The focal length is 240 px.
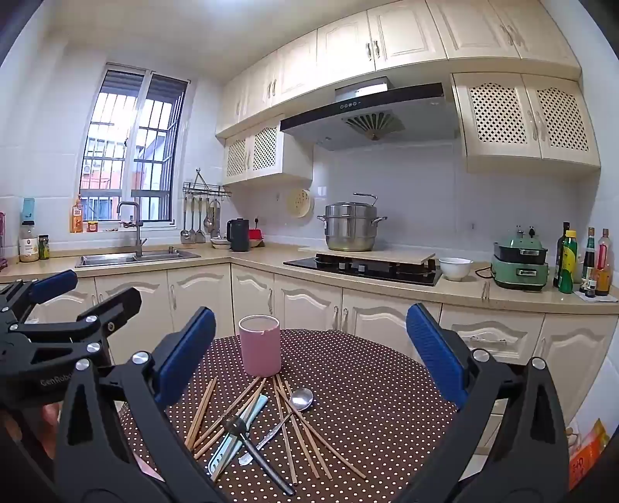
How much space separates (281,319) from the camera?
117.9 centimetres

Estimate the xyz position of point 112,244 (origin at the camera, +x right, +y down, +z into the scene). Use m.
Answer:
(-1.380, 0.033, 1.228)

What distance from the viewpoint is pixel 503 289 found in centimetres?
66.3

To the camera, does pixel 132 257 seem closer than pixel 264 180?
Yes

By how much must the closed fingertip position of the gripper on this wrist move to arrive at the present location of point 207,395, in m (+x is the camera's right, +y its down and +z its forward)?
(-0.182, 0.235, 0.194)

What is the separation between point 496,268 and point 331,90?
1.200 metres

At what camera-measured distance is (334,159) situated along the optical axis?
1.593 m

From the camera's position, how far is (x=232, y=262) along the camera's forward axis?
4.638 ft

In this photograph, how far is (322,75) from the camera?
3.638 feet

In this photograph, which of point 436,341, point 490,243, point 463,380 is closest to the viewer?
point 463,380

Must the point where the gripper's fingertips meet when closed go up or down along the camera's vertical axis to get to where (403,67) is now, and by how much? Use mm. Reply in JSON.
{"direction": "up", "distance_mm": 841}

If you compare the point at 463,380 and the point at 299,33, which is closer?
the point at 463,380

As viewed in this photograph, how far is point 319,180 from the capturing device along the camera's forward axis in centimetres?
167.9

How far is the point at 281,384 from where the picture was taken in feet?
1.261

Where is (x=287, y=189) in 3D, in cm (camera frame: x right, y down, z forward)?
(-18.8, -40.2, 186.9)

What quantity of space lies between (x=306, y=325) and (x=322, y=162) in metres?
1.122

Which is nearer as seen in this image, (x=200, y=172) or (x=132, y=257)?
(x=132, y=257)

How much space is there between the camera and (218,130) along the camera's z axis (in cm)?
177.9

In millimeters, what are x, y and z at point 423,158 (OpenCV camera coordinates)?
(640, -463, 1212)

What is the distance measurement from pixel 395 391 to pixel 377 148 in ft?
4.472

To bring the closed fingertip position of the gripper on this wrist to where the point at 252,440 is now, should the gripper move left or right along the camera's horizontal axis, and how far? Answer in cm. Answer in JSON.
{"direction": "left", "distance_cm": 8.4}

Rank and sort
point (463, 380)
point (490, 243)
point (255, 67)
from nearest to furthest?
point (463, 380) < point (490, 243) < point (255, 67)

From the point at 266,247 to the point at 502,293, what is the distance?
161.3 cm

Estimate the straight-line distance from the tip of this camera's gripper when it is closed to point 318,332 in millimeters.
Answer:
546

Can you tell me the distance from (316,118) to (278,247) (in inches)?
42.85

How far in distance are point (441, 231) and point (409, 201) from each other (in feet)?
0.853

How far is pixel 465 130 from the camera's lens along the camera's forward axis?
79.9cm
